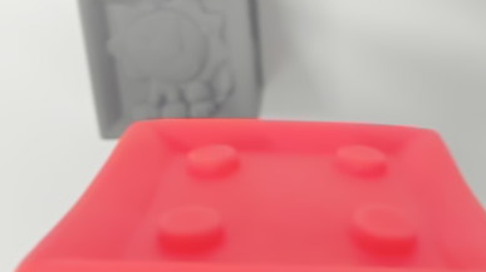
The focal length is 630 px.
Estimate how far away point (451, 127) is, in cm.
27.5
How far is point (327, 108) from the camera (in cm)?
27.3
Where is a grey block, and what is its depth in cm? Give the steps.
Position in the image: (170, 31)
Endpoints: (88, 58), (256, 33)
Apparent size = √((256 - 88)² + (58 - 33)²) = 170 px
Real size ≈ 5.7 cm
Depth = focal length × real size / apparent size = 630 × 5.7 / 170 = 21.1 cm
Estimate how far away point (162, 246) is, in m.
0.071
